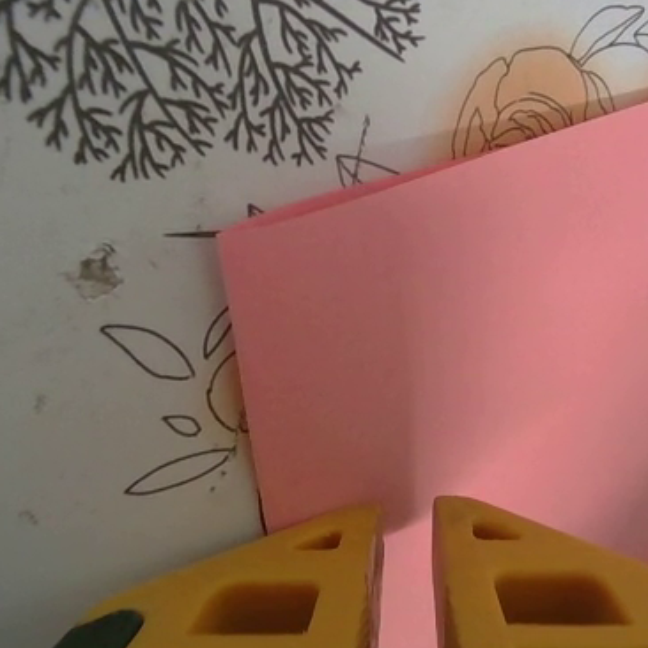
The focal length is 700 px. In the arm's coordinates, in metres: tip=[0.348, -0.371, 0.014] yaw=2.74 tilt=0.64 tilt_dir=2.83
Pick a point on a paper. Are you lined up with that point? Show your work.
Paper: pixel (507, 310)
Spot straight below the gripper: (399, 527)
Offset right in the image ~ 0.017 m
Offset up in the image ~ 0.028 m
Image right, in the arm's axes = (cos(yaw), sin(yaw)) = (cos(2.74), sin(2.74)) = (-0.920, 0.391)
Image up, in the arm's axes = (-sin(yaw), cos(yaw)) = (-0.391, -0.920)
Move = offset right * image right + offset up * image up = 0.017 * (-0.920, 0.391) + 0.028 * (-0.391, -0.920) = (-0.027, -0.019) m
Target = tip + move = (0.348, -0.371) + (-0.027, -0.019) = (0.321, -0.390) m
Length of the move = sqrt((-0.027)**2 + (-0.019)**2) = 0.033 m
Lined up (within 0.02 m)? 0.033 >= 0.02, so no
